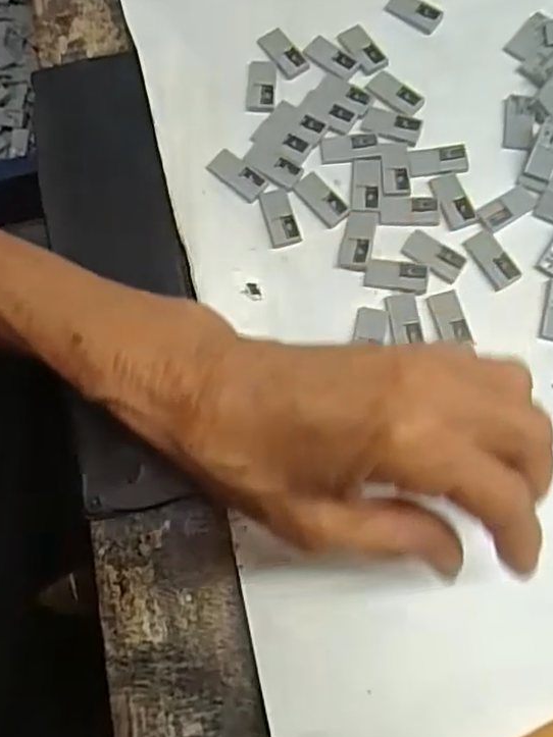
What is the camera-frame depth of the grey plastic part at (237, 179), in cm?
31.6
